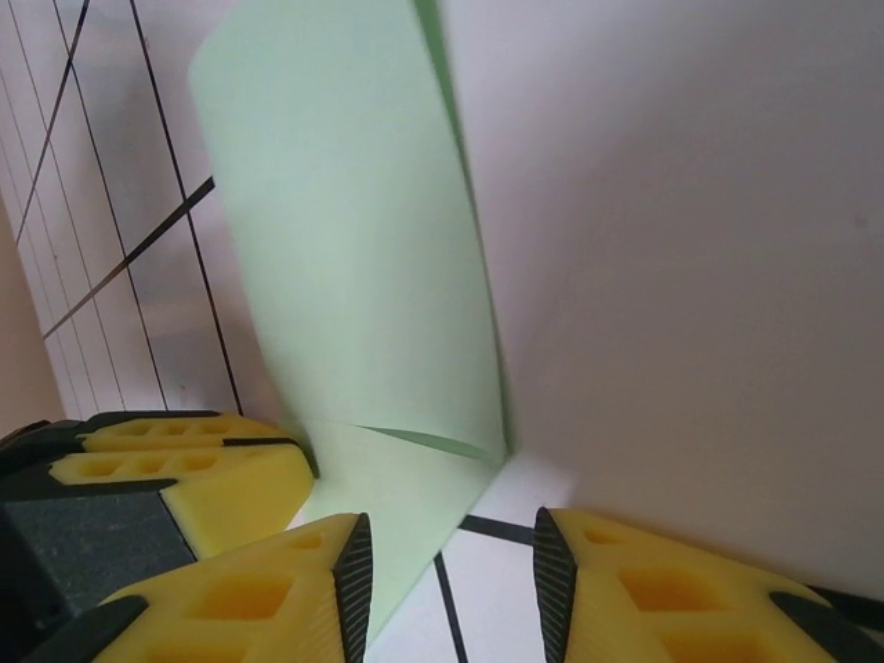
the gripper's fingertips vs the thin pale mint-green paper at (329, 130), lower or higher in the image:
lower
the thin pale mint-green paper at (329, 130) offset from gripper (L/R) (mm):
27 to the left
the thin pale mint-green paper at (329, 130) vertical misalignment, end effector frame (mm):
59 up
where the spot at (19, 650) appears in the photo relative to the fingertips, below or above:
below
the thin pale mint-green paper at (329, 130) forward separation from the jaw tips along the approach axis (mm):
61
